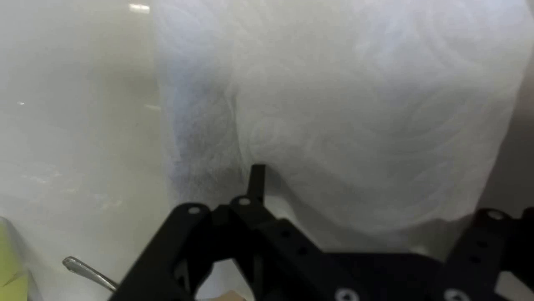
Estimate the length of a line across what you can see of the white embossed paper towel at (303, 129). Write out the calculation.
Actual size ~ 16.4 cm
Edges: (164, 129), (507, 129)
Size in the image = 507 - 164 = 343 px
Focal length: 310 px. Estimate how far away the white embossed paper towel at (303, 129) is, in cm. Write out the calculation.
Distance from the camera = focal length * actual size / size in the image = 310 * 16.4 / 343 = 14.8 cm
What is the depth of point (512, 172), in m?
0.134
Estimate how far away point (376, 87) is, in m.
0.131
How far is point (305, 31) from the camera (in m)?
0.130
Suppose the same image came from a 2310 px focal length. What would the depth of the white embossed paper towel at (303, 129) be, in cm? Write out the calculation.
Distance from the camera = focal length * actual size / size in the image = 2310 * 16.4 / 343 = 110.4 cm
